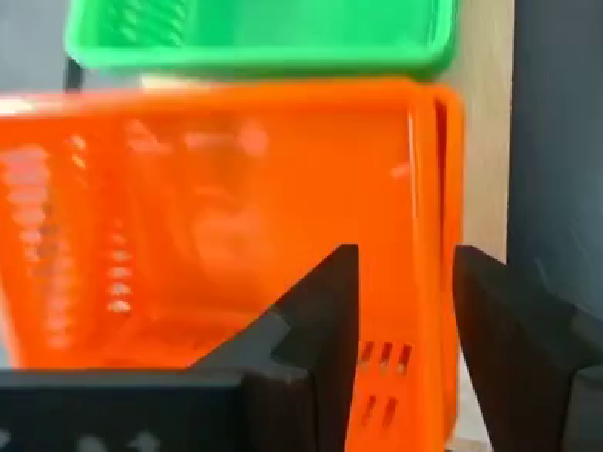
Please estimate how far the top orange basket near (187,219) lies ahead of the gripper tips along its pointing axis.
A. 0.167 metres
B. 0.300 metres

A

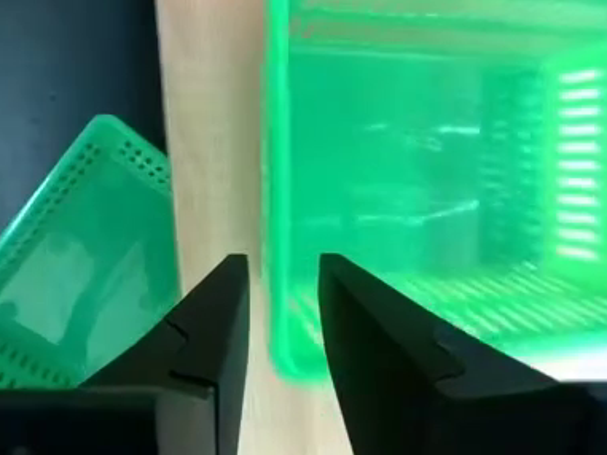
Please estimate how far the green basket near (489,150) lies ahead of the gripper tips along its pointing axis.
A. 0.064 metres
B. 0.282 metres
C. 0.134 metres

C

